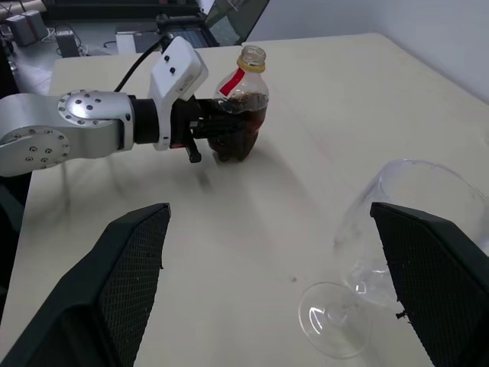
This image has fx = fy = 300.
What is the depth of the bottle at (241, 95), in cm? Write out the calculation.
Real size ~ 13.7 cm
Edge pixels: (232, 157), (249, 45)
Size in the image = sqrt((249 - 232)**2 + (157 - 45)**2) = 113 px
Depth = focal length * real size / size in the image = 300 * 13.7 / 113 = 36.4 cm
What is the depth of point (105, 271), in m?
0.061
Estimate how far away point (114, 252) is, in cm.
6.6
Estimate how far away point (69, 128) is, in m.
0.266
